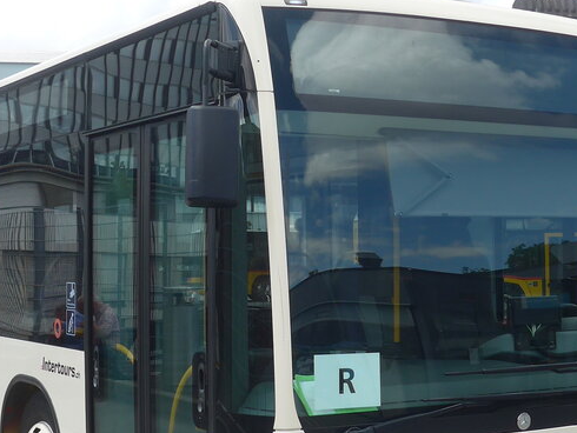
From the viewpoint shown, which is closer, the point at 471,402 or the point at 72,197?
the point at 471,402

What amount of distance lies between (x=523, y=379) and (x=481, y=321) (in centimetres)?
37

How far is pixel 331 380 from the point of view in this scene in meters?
5.15

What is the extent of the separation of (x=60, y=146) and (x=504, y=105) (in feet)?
8.74

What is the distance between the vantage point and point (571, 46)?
20.3 ft

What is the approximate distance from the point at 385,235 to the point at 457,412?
2.74ft

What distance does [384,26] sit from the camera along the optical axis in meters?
5.66

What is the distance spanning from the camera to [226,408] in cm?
522

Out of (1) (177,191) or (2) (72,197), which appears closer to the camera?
(1) (177,191)

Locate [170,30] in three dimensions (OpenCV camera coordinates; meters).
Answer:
(-0.56, -0.89, 5.98)

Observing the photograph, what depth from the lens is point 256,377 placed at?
5.13m

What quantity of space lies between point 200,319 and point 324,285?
1.97 ft

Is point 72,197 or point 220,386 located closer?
point 220,386

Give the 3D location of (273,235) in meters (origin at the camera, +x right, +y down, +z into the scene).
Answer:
(-0.06, 0.08, 5.13)

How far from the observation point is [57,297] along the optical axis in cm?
709

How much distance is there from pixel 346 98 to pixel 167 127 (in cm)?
96

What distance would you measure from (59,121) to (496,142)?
2687 millimetres

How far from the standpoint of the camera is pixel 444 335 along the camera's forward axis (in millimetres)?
5427

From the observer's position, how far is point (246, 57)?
5.26m

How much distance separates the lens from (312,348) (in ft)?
16.8

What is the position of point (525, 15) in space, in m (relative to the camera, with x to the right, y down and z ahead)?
(1.18, -1.00, 6.22)
